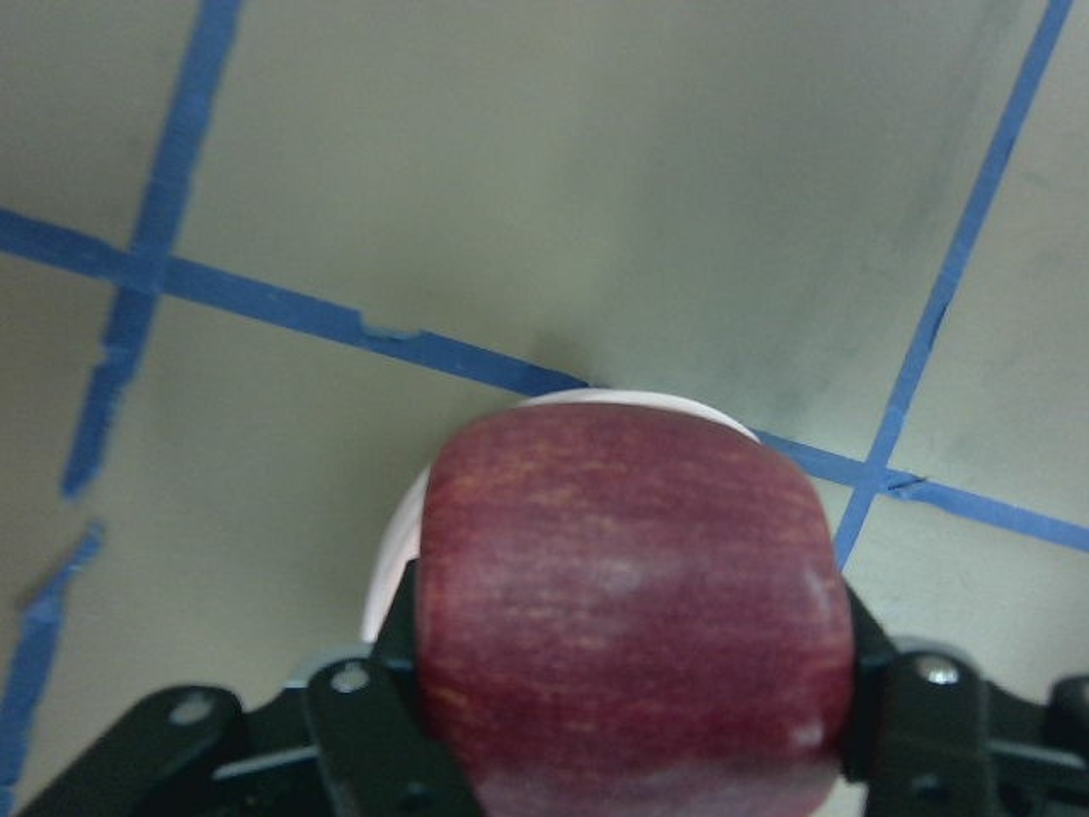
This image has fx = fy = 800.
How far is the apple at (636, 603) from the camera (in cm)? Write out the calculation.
Real size ≈ 6.6 cm
Endpoints: (416, 603), (848, 603)
Size in the image = 848 − 416 = 432 px
Distance from the camera = focal length × real size ÷ size in the image = 800 × 6.6 ÷ 432 = 12.2 cm
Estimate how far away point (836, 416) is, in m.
0.279
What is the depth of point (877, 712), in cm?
11.1
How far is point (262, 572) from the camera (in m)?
0.228
